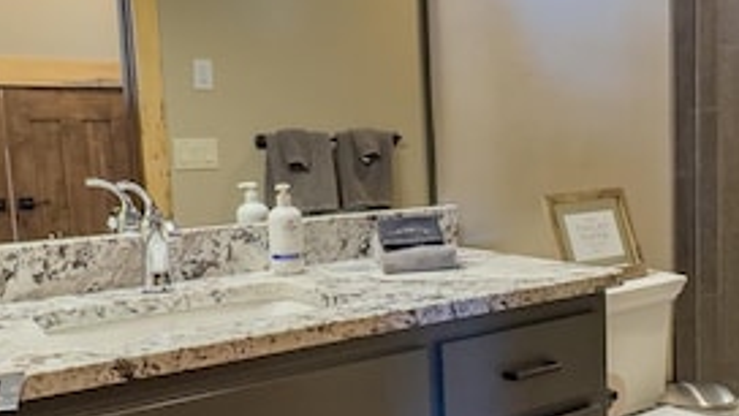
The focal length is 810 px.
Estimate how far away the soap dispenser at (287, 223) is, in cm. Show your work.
Edge pixels: (283, 183), (288, 273)
Actual size ~ 19.0 cm
Apparent size = sqrt((288 - 283)**2 + (273 - 183)**2) = 90 px
Distance = focal length * actual size / apparent size = 810 * 19.0 / 90 = 171.0 cm
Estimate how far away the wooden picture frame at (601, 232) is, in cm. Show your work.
Edge pixels: (547, 197), (644, 271)
Actual size ~ 34.0 cm
Apparent size = sqrt((644 - 547)**2 + (271 - 197)**2) = 122 px
Distance = focal length * actual size / apparent size = 810 * 34.0 / 122 = 225.7 cm
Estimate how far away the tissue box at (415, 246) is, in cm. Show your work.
Edge pixels: (373, 245), (457, 246)
Actual size ~ 19.4 cm
Apparent size = sqrt((457 - 373)**2 + (246 - 245)**2) = 84 px
Distance = focal length * actual size / apparent size = 810 * 19.4 / 84 = 187.1 cm
